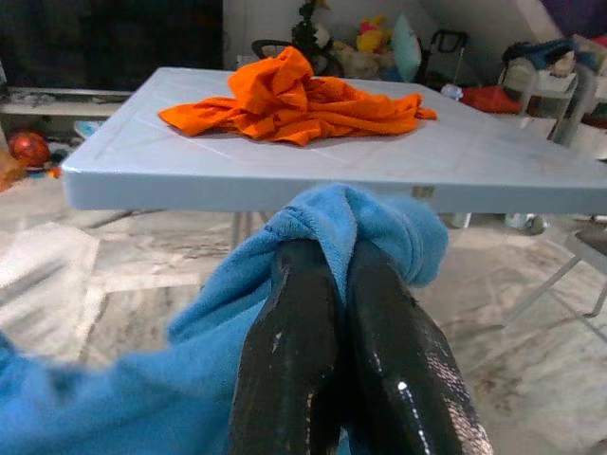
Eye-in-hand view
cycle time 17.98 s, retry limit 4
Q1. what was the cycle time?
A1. 17.98 s

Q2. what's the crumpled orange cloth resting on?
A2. the pale grey table

Q3. How far into the scene is the orange garment at (x=285, y=100), counting from the camera?
A3. 48.9 cm

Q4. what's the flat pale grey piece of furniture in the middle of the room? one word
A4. table

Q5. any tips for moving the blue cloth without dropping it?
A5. keep a firm pinch, lift slowly

